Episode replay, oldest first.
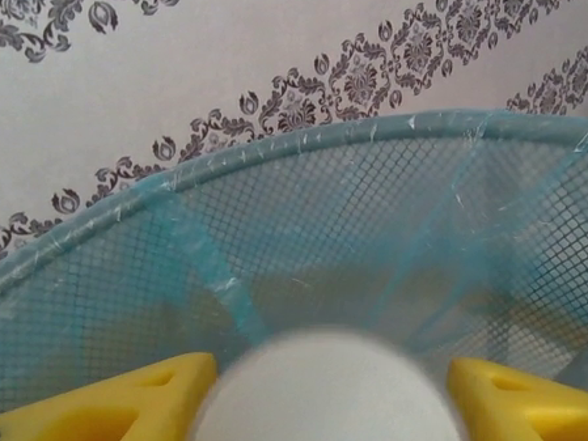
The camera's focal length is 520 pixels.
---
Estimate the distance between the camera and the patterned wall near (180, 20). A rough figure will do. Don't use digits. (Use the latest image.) Twenty-eight centimetres.
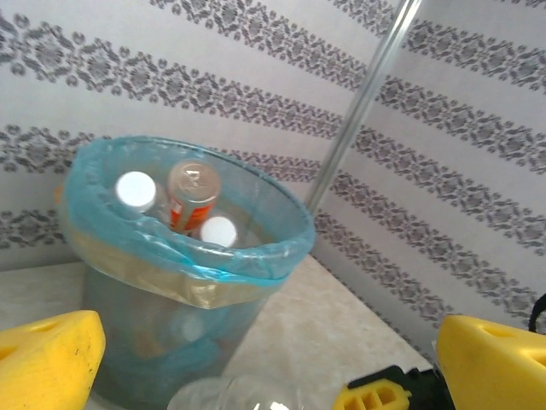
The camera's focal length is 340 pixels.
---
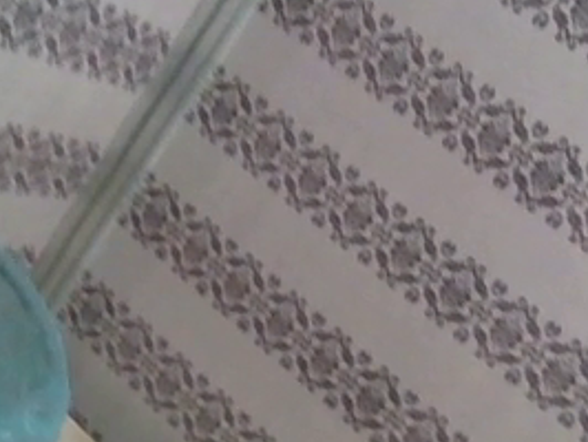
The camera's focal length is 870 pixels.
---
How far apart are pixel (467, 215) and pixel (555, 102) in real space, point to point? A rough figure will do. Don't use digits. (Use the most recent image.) Thirteen centimetres.
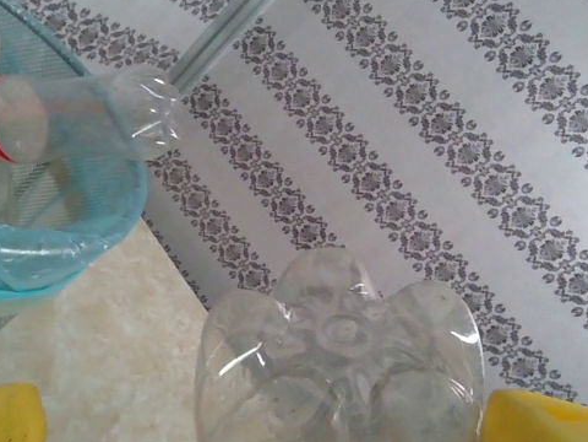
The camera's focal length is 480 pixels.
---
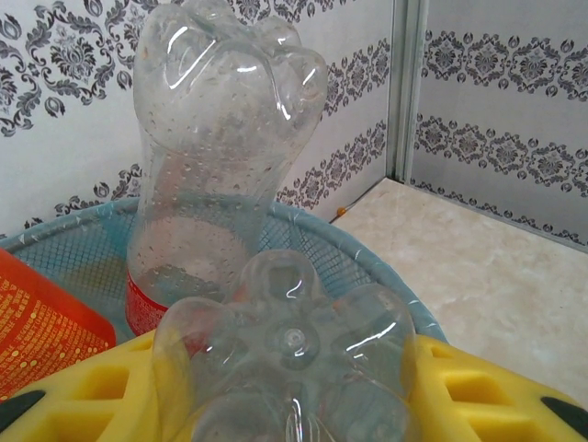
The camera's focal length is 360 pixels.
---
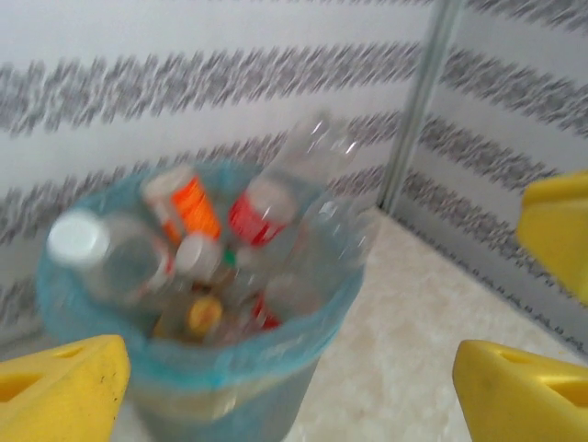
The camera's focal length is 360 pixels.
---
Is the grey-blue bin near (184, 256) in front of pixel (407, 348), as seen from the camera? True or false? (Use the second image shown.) True.
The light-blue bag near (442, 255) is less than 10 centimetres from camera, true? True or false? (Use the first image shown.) False.
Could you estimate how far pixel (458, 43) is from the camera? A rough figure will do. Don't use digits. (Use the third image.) Eighty-two centimetres.
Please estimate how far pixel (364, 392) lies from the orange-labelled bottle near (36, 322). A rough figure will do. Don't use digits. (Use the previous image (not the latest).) Fourteen centimetres.
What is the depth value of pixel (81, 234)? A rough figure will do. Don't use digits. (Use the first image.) Sixteen centimetres.
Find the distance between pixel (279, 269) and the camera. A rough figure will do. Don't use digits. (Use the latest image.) Thirty-nine centimetres.
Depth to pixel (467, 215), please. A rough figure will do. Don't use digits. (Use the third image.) Eighty-one centimetres.
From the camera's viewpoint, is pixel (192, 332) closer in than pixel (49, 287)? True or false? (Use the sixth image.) False.
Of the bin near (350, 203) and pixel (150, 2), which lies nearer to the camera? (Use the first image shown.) The bin near (350, 203).
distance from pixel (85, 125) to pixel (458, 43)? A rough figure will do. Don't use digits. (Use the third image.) Thirty-seven centimetres.
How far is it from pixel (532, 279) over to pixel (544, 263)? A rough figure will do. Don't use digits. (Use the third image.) Two centimetres.
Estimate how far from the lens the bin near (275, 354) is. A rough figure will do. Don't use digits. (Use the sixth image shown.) Twenty-four centimetres.
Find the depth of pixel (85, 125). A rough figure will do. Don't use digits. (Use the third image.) Eighty-six centimetres.
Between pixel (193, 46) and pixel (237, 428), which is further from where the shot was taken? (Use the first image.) Pixel (193, 46).
